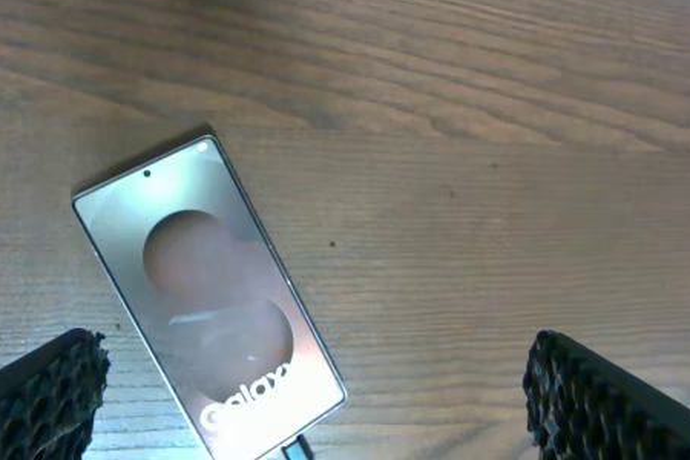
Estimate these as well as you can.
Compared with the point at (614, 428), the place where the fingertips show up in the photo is higher.
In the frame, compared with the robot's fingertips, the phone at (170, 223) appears higher.
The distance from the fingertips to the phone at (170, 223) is 18 centimetres.
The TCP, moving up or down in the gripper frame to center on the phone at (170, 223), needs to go 6 centimetres down.
